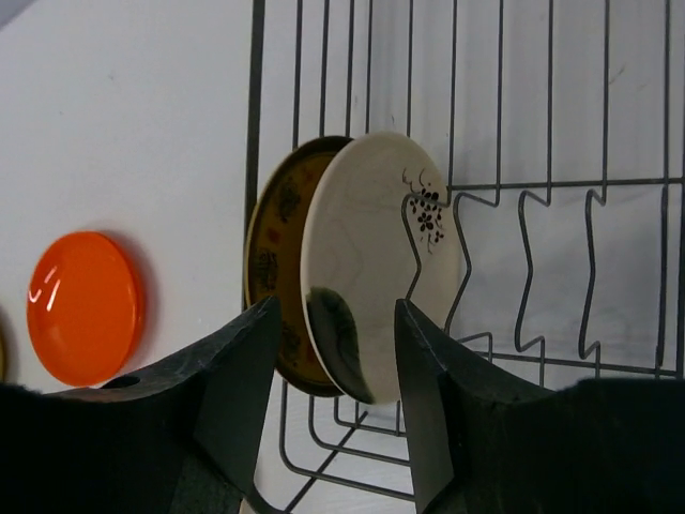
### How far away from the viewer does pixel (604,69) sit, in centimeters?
26.7 centimeters

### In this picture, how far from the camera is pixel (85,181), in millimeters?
442 millimeters

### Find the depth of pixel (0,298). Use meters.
0.486 meters

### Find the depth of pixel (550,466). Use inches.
1.5 inches

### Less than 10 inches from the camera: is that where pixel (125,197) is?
nope

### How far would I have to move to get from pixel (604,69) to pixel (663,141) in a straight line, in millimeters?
59 millimeters

